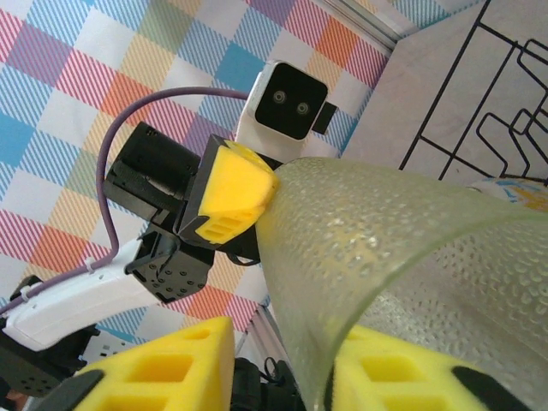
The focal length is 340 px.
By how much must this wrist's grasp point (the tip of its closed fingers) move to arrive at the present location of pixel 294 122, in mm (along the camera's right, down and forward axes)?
(15, -92, 132)

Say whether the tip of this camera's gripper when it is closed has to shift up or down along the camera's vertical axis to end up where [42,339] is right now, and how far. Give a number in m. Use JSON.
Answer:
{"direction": "down", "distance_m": 0.113}

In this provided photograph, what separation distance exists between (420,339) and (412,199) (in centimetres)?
7.4

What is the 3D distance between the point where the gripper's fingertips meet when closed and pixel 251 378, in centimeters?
47.7

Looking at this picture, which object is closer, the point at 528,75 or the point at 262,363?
the point at 528,75

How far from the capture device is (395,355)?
0.069 m

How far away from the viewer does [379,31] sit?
80.0cm

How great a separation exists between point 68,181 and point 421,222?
766 millimetres

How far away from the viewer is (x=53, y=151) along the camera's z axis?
2.203 feet

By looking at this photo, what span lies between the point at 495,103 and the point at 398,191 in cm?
47.9

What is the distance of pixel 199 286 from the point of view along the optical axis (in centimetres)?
31.8

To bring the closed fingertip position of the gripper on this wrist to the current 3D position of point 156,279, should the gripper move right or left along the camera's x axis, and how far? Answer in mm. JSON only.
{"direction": "left", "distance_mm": 108}

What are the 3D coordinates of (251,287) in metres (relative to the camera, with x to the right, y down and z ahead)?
(-0.047, 0.201, 0.842)

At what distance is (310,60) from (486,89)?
417mm

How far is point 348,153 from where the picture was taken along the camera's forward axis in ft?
2.521

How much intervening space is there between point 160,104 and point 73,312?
1.599 ft

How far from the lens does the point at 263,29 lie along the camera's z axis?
2.447ft

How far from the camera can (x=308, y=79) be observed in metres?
0.216

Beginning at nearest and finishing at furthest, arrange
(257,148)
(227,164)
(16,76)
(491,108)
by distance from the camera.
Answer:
1. (227,164)
2. (257,148)
3. (491,108)
4. (16,76)

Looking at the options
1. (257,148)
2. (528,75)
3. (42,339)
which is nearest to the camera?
(257,148)

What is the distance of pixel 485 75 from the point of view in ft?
1.609

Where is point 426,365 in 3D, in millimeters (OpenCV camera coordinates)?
(30, 30, 64)

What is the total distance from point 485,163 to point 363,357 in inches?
17.62

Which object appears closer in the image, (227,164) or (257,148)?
(227,164)

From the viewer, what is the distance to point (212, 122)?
74.7 centimetres

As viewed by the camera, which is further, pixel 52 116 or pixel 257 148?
pixel 52 116

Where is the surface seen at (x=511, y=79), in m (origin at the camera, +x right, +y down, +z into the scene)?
(0.323, -0.171, 0.446)
